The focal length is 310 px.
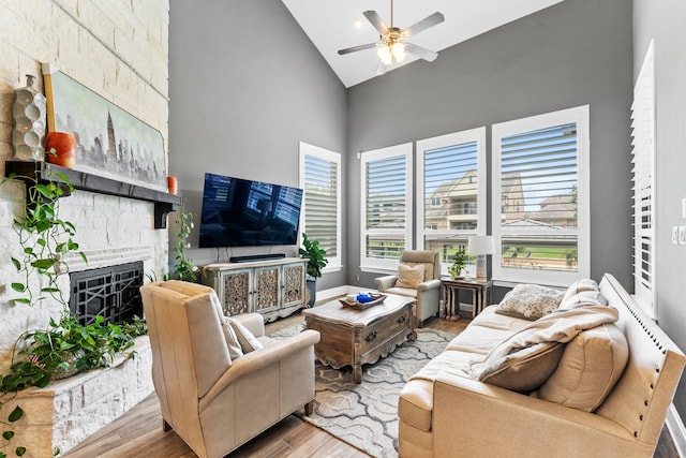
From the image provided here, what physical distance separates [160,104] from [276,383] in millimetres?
2951

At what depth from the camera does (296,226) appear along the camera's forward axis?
4.85 meters

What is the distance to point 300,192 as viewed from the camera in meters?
4.79

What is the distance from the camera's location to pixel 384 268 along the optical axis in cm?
556

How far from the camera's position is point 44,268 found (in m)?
1.72

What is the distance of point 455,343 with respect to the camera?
2.21 m

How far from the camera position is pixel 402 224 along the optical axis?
5.39 metres

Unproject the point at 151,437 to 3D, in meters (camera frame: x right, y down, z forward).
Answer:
(-1.15, 1.25, 1.89)

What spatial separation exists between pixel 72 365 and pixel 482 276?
4155mm

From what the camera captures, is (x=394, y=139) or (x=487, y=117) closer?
(x=487, y=117)

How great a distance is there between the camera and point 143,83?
9.53 ft

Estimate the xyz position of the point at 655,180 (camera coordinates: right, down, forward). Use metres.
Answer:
(2.33, -0.36, 2.34)

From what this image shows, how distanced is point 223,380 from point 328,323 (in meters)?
1.21

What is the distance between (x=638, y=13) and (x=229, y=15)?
4557mm

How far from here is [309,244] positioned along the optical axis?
4953 millimetres

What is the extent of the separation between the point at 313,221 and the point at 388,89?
104 inches

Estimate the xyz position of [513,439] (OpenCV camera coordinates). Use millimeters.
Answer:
(679, 835, 1245)

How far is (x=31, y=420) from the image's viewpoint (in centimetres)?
167

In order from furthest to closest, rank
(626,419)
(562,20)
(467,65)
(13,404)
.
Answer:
(467,65)
(562,20)
(13,404)
(626,419)

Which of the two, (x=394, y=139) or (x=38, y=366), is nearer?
(x=38, y=366)

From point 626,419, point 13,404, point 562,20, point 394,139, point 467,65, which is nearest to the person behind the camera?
point 626,419

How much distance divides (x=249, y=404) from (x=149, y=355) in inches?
50.3

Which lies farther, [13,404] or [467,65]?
[467,65]
